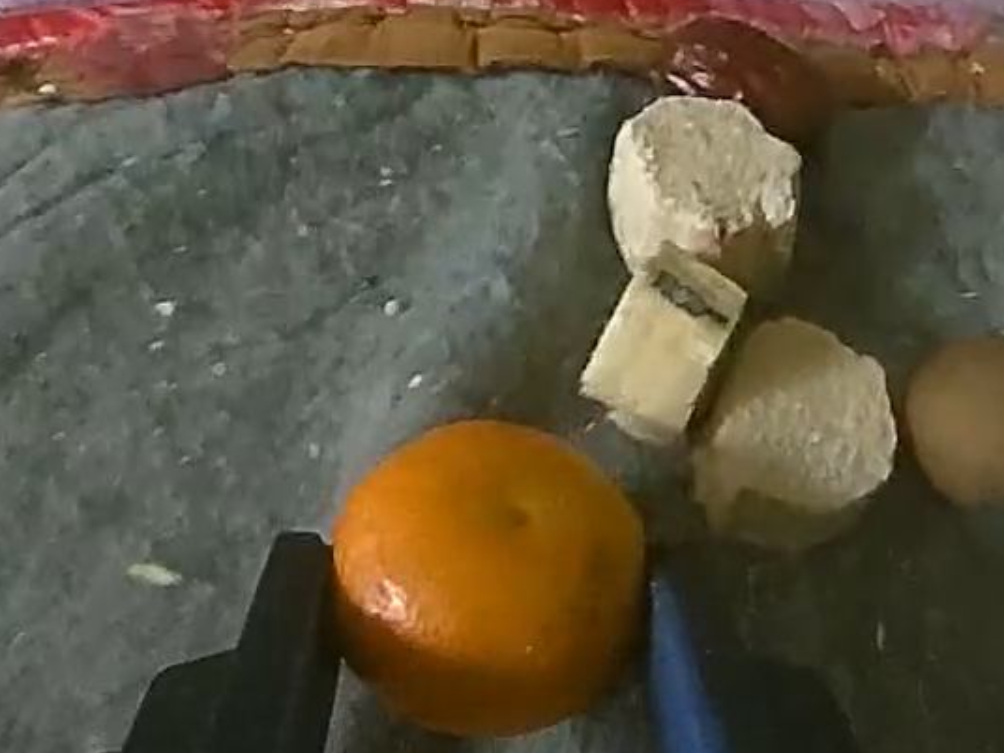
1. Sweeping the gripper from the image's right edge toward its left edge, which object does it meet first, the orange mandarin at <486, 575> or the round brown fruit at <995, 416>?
The round brown fruit.
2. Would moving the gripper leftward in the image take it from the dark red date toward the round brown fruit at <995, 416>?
No.
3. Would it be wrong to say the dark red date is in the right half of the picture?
No.
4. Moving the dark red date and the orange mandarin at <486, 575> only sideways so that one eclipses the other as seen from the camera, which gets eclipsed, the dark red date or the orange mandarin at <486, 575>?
The dark red date.
